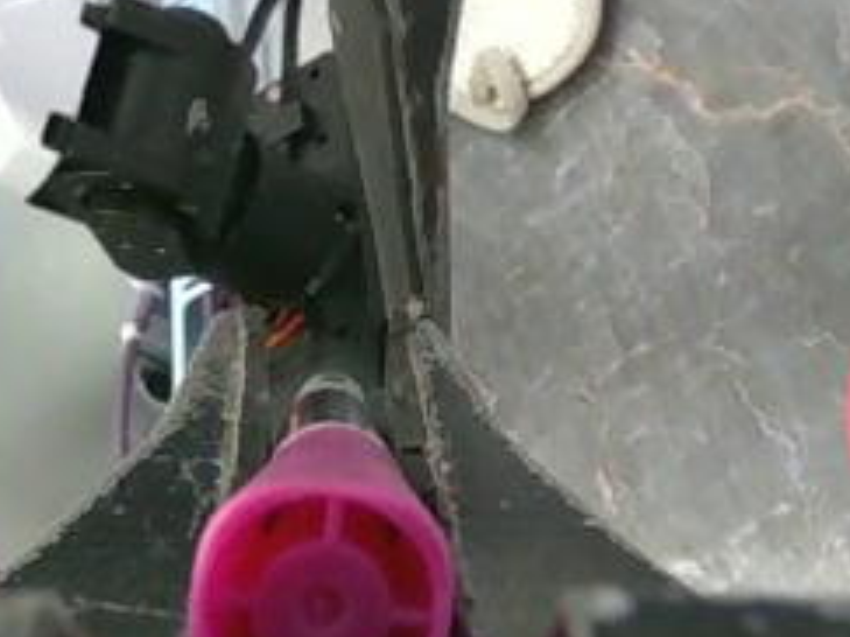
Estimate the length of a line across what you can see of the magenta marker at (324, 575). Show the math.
Actual span ≈ 1.4 cm
Edges: (189, 589), (453, 562)
Apparent span = √((453 − 189)² + (589 − 562)²) = 265 px
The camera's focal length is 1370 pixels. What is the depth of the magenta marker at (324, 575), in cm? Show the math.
Distance from the camera = focal length × actual span ÷ apparent span = 1370 × 1.4 ÷ 265 = 7.2 cm
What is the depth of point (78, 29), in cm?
47.4
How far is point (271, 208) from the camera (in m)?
0.543
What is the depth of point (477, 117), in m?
0.556
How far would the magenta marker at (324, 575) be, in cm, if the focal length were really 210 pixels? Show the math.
Distance from the camera = focal length × actual span ÷ apparent span = 210 × 1.4 ÷ 265 = 1.1 cm
